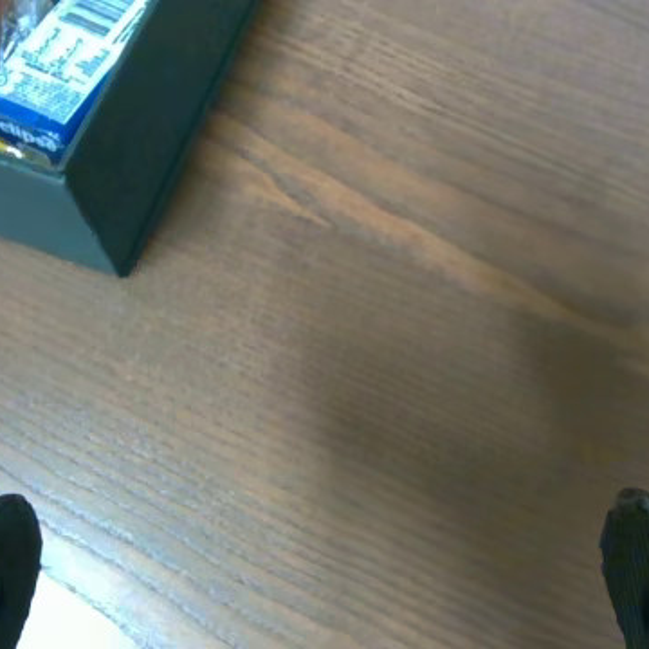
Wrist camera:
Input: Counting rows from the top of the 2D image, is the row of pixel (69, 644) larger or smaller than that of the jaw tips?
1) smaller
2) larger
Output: 2)
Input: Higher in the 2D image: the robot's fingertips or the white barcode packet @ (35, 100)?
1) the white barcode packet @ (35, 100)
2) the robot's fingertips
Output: 1)
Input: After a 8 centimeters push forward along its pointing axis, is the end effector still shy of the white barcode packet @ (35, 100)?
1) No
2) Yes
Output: 2)
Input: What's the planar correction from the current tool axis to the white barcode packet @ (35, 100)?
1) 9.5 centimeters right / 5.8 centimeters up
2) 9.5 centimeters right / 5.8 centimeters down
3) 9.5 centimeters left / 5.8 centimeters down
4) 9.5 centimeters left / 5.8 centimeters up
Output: 4)
